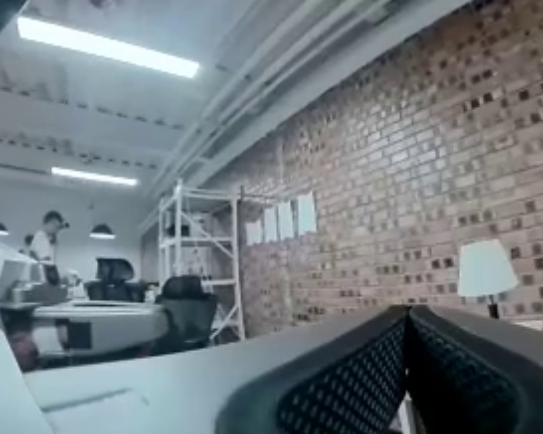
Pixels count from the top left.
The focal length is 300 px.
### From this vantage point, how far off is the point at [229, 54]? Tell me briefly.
2.74 m.

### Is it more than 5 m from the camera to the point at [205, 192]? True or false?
false

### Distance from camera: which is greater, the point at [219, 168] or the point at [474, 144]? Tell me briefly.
My answer is the point at [219, 168].

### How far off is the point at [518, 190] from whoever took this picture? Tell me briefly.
Its depth is about 0.94 m.

